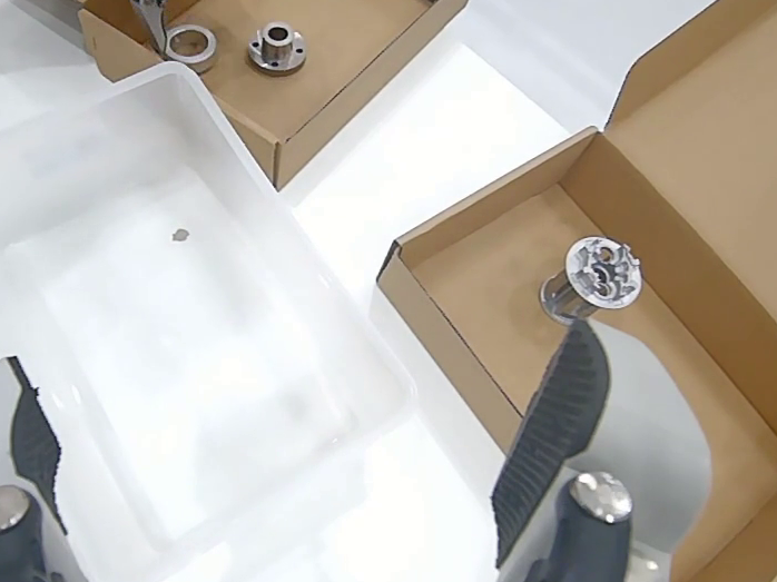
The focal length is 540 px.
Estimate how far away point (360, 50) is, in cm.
50.5
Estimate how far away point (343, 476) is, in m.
0.382
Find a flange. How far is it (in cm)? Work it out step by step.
Pixel: (274, 49)
Opposite edges: (257, 31), (296, 70)
Apparent size = sqrt((296 - 257)^2 + (70 - 31)^2) = 55 px
Actual size ≈ 4.9 cm
Distance from the camera = focal length * actual size / apparent size = 540 * 4.9 / 55 = 48.1 cm
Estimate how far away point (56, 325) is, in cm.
39.8
